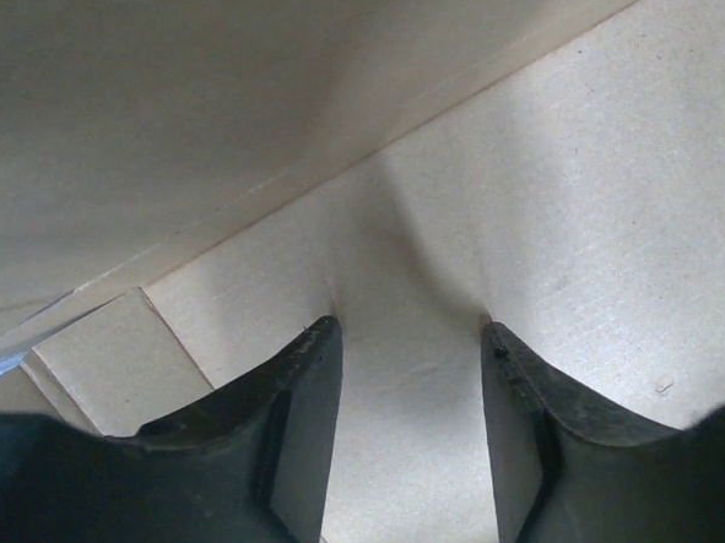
So how far is the spot at pixel (721, 83) from the spot at pixel (410, 110)? I need it in cm.
8.0
So how far is the spot at pixel (195, 228) from the spot at pixel (233, 416)? I need it in cm.
7.5
So how far is the spot at pixel (477, 335) from the spot at pixel (588, 81)? I need it in cm.
7.3
Depth comparison between the spot at pixel (195, 228) and the spot at pixel (307, 463): which is farther?
spot at pixel (195, 228)
Range to the spot at pixel (410, 110)? I need it in cm.
13.5
Along the viewing direction, how far away is the spot at pixel (721, 83)? I need it in cm.
12.5
How far into the scene is the spot at pixel (477, 335), counting from the camera? I need it in cm.
14.9
What depth would a depth sensor at the camera report for the spot at pixel (588, 81)? I need it in cm.
12.8
